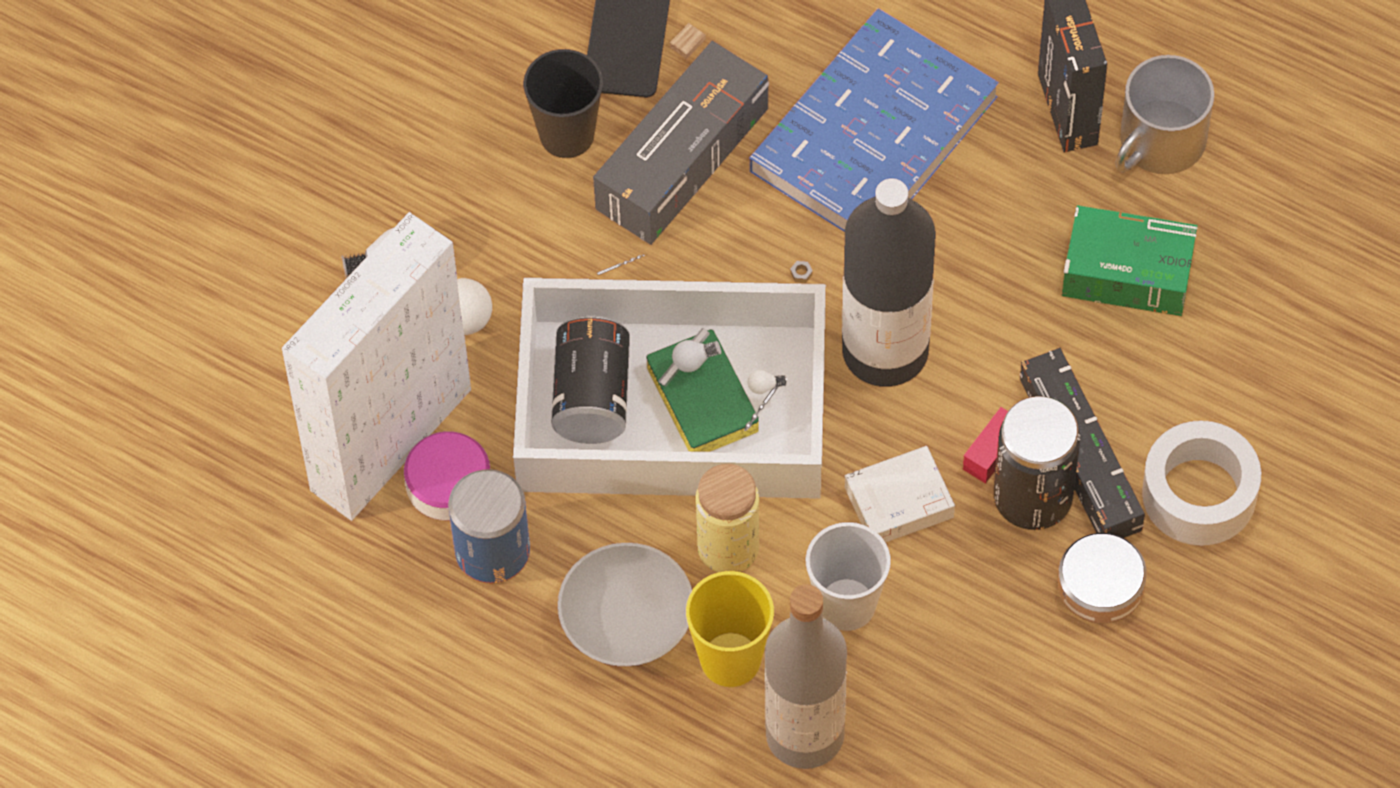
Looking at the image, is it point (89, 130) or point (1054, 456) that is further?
point (89, 130)

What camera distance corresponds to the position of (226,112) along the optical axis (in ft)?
15.910

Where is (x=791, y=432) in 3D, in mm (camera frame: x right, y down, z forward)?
(91, 38, 4662)

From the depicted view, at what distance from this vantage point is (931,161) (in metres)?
4.776

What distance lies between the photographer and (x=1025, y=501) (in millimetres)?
4552

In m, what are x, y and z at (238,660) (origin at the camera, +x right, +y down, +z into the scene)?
(-0.449, 0.259, 4.559)

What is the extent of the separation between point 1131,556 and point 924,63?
23.59 inches

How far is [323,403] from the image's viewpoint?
173.96 inches

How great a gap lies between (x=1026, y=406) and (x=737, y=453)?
28.8 centimetres

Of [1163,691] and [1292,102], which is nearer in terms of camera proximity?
[1163,691]

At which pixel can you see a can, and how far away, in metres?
(489,526), 4.500 metres

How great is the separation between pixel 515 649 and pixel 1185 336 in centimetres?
74.9

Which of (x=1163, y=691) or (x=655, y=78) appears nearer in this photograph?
(x=1163, y=691)

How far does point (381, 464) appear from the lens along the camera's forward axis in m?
4.606

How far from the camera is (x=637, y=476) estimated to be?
4.601 meters

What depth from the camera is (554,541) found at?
4.614 metres

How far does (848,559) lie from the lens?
455.5 centimetres

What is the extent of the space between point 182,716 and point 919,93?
996 mm

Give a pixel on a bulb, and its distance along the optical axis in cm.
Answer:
(764, 381), 462.8 cm
